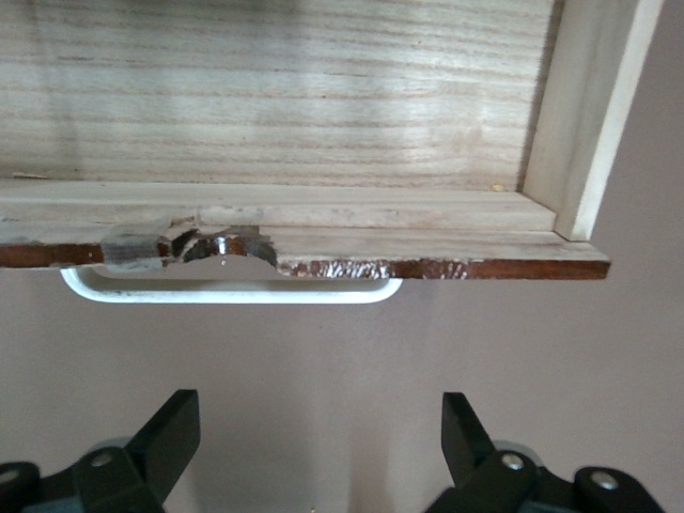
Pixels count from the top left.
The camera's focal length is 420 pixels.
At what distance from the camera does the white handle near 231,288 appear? 21.2 cm
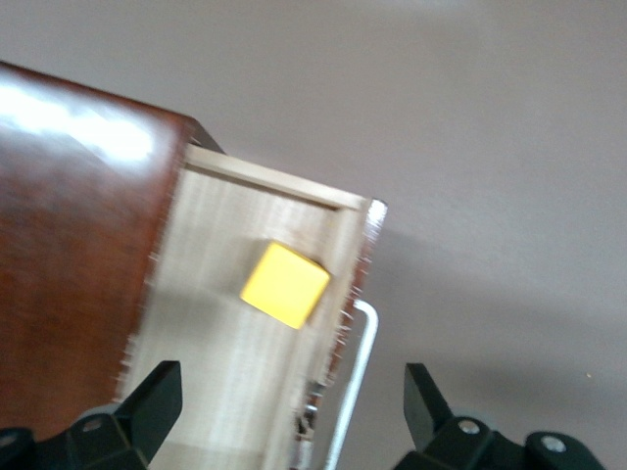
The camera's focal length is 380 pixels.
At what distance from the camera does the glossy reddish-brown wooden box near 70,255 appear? 22.6 cm
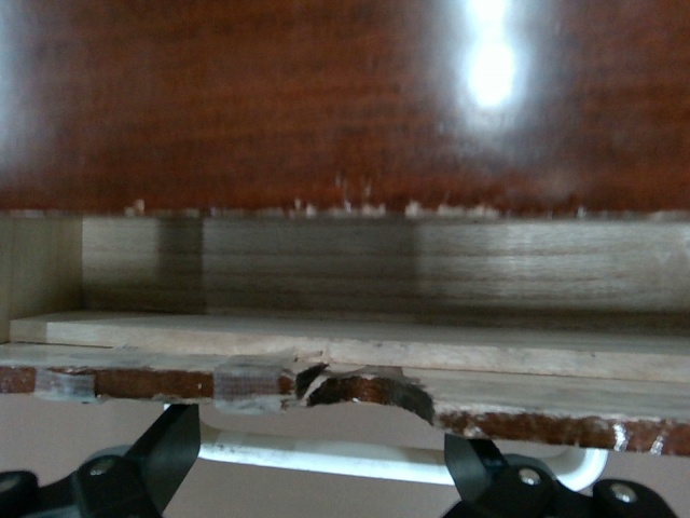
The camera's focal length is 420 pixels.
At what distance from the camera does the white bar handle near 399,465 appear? 17.4 cm
